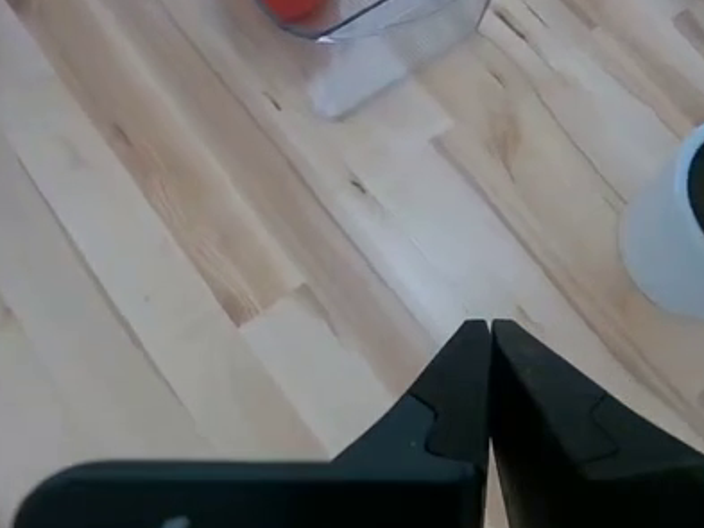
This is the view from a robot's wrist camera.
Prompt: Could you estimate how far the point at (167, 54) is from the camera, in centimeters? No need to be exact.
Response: 38

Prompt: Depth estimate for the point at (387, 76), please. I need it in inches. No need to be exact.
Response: 15

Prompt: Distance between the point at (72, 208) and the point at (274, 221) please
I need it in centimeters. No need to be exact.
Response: 11

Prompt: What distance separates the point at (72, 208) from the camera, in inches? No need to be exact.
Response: 14

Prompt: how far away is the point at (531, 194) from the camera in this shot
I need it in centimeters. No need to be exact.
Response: 35

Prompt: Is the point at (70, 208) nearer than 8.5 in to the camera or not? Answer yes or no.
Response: no

